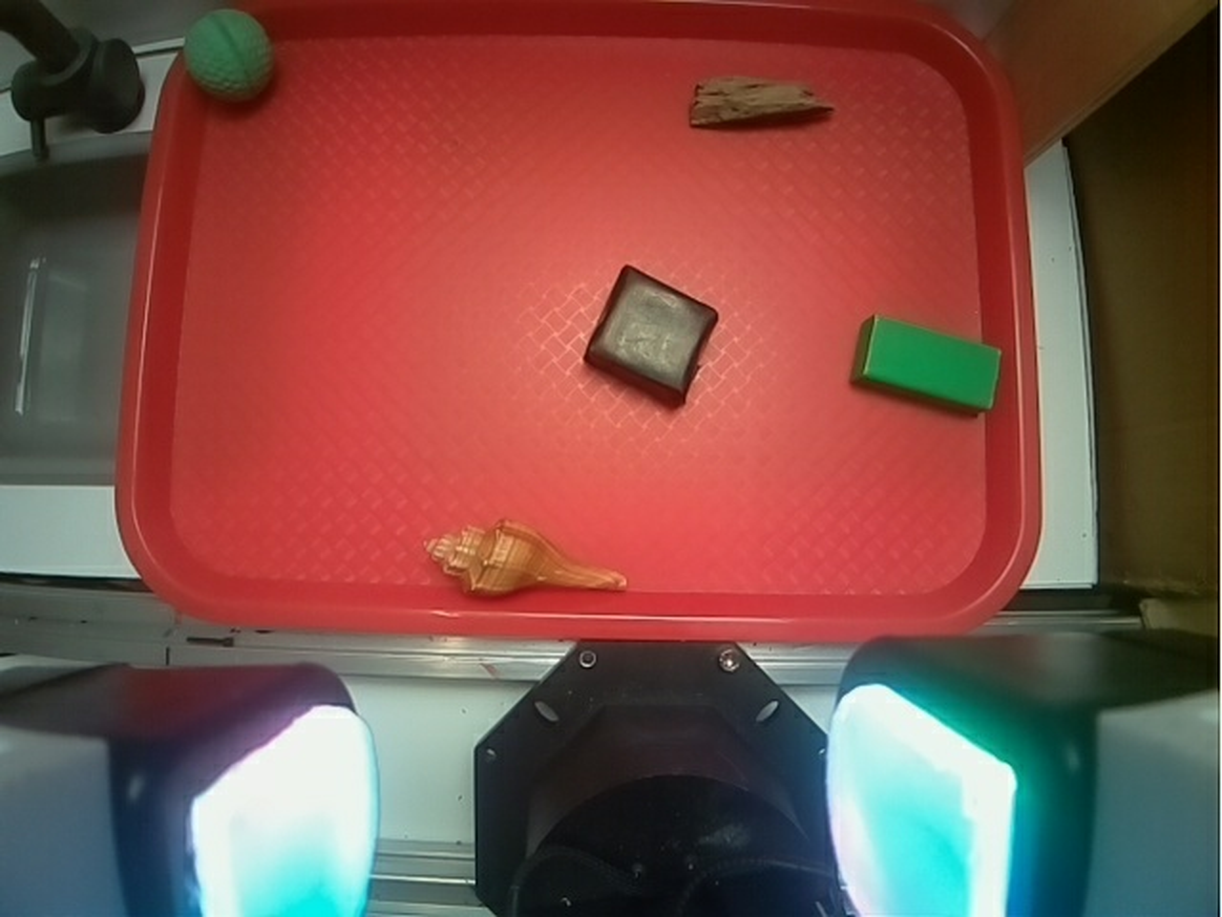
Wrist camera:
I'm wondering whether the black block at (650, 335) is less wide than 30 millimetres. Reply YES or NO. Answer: NO
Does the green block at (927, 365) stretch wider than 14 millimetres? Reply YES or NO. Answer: YES
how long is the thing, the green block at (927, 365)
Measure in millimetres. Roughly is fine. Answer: 64 millimetres
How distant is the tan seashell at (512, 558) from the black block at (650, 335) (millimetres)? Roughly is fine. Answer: 111 millimetres
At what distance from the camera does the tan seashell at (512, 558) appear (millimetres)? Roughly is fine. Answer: 260 millimetres
